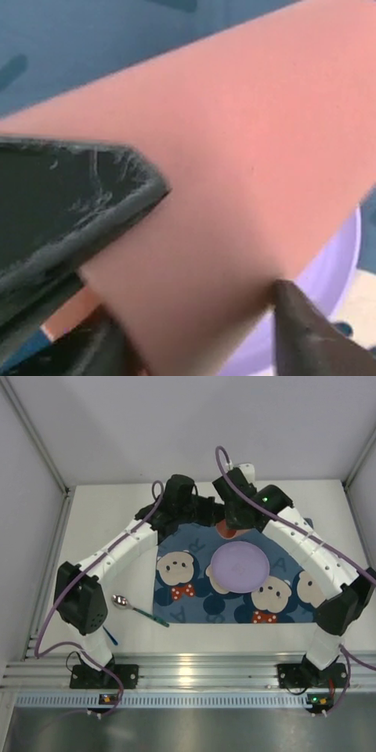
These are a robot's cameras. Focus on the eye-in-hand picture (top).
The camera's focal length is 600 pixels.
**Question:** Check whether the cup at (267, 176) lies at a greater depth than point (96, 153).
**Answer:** Yes

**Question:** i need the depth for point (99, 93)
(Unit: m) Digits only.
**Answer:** 0.141

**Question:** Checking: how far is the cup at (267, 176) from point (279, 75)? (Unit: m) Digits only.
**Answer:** 0.030

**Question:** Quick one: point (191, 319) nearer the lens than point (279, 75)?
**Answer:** Yes

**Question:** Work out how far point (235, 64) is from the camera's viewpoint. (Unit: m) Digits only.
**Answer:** 0.151

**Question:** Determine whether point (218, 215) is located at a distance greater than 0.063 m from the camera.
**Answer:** Yes

